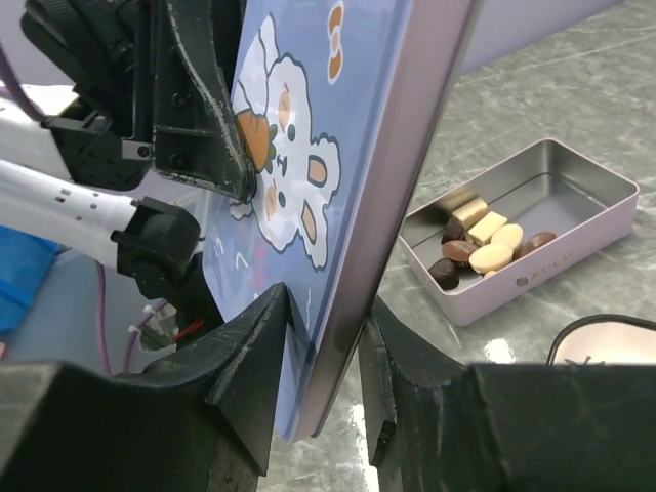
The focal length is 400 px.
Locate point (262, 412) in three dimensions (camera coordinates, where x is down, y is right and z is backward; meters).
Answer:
(0.039, -0.017, -0.092)

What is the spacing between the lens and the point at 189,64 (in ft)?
0.588

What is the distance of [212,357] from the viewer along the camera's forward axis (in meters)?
0.081

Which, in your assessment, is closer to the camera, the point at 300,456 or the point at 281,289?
the point at 281,289

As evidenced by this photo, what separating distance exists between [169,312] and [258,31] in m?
0.449

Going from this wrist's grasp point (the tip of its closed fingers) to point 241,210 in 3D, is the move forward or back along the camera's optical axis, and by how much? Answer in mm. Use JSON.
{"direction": "forward", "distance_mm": 27}

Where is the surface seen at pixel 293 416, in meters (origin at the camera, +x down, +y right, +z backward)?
(0.059, -0.014, -0.136)

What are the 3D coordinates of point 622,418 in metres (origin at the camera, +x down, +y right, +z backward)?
(0.014, 0.022, -0.031)

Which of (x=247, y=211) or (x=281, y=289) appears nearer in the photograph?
(x=281, y=289)

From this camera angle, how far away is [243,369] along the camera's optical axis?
0.078 meters

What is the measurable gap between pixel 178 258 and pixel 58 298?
16.19 inches

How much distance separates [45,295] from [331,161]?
31.17 inches

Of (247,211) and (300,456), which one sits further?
(300,456)

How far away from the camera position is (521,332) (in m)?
0.343

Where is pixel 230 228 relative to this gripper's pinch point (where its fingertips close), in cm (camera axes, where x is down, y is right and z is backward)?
(-2.6, -4.4, -4.0)

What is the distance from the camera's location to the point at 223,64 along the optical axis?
19.3 cm

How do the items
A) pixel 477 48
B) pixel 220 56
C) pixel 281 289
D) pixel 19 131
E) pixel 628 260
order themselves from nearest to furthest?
pixel 281 289, pixel 220 56, pixel 19 131, pixel 628 260, pixel 477 48

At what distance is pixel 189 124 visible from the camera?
20.5cm

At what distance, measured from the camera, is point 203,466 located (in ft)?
0.202

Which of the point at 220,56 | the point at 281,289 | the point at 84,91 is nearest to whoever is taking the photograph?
the point at 281,289

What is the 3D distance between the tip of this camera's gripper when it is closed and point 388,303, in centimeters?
27.6

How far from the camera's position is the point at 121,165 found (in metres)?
0.307

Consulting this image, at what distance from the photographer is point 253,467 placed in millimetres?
85

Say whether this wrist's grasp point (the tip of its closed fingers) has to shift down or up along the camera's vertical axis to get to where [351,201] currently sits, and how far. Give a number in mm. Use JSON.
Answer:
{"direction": "up", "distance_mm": 29}

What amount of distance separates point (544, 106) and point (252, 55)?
491 mm

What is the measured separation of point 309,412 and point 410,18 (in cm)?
11.7
